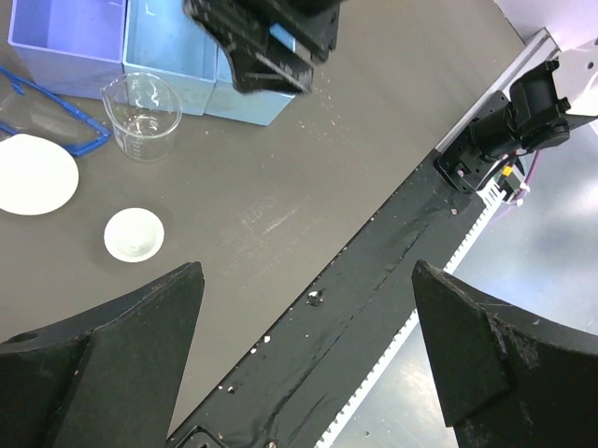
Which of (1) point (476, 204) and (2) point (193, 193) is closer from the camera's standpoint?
(2) point (193, 193)

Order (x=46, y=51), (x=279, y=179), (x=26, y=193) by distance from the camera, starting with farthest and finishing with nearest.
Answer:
1. (x=279, y=179)
2. (x=26, y=193)
3. (x=46, y=51)

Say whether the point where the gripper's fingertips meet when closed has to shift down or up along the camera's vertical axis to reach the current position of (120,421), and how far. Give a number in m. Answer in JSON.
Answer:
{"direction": "down", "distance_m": 0.028}

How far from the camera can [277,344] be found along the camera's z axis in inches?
14.46

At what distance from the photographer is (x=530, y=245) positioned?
538mm

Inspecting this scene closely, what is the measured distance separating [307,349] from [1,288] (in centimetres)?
27.3

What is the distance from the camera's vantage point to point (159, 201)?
0.349m

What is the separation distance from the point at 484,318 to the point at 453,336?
21 mm

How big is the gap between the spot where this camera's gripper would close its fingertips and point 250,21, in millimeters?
153

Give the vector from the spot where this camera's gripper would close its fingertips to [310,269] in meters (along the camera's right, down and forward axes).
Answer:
(0.007, 0.029, 0.248)

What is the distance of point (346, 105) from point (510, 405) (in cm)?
42.3

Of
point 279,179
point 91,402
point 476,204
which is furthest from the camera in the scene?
point 476,204

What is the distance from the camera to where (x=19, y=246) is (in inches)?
11.79

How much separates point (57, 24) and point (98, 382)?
0.389 meters

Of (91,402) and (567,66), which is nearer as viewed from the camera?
(91,402)

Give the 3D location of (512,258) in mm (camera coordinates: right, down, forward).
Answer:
(299, 48, 518)

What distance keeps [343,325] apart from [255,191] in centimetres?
17.3

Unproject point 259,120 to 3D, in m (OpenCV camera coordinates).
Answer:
(-0.048, -0.112, 0.393)

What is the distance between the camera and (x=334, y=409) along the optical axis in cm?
37.5

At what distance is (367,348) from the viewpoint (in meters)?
0.402

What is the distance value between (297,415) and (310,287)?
0.416 ft

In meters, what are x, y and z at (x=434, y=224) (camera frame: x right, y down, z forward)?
(0.168, 0.000, 0.471)

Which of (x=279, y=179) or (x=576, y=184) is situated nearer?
(x=279, y=179)

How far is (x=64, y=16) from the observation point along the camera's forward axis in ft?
1.121

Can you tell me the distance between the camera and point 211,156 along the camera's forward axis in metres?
0.377

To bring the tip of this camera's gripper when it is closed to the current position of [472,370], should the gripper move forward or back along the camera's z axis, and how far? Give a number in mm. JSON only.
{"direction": "back", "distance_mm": 55}

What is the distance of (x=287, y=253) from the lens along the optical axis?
390 mm
